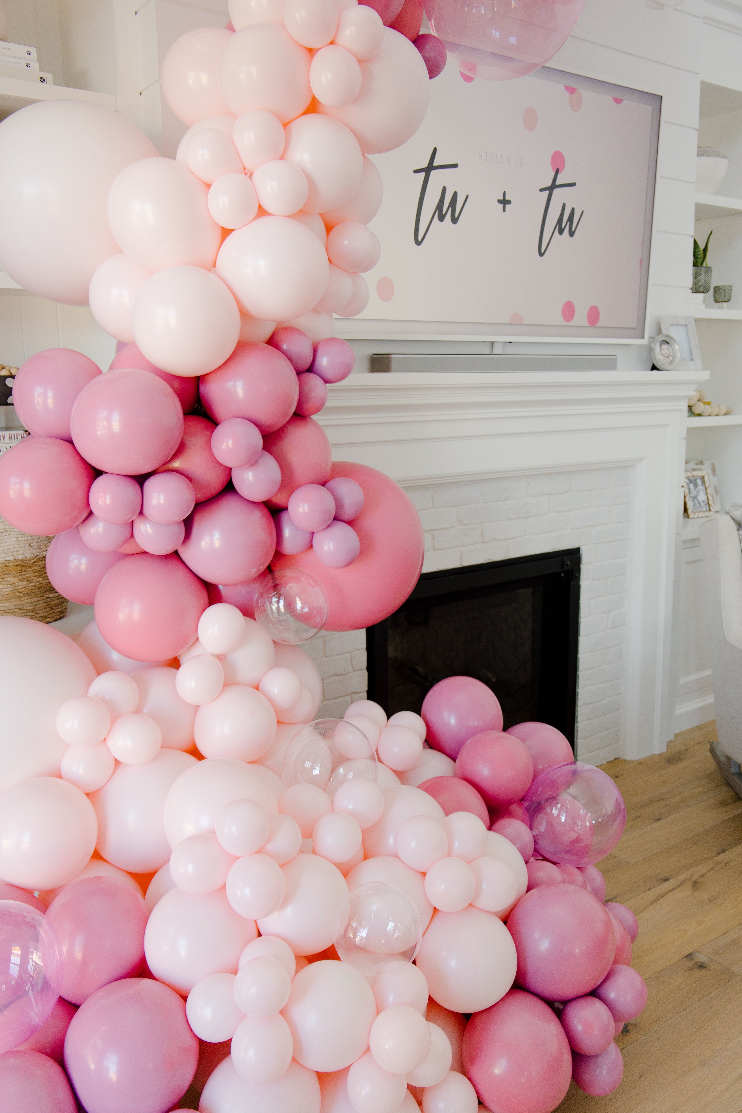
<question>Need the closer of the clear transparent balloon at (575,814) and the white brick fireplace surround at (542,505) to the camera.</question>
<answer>Going with the clear transparent balloon.</answer>
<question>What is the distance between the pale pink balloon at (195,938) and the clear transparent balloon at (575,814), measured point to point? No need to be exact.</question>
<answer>roughly 1.0 meters</answer>
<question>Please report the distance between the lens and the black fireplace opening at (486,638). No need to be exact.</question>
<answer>It's about 4.5 meters away.</answer>
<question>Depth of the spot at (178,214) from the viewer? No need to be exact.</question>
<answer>2.3 meters, roughly.</answer>
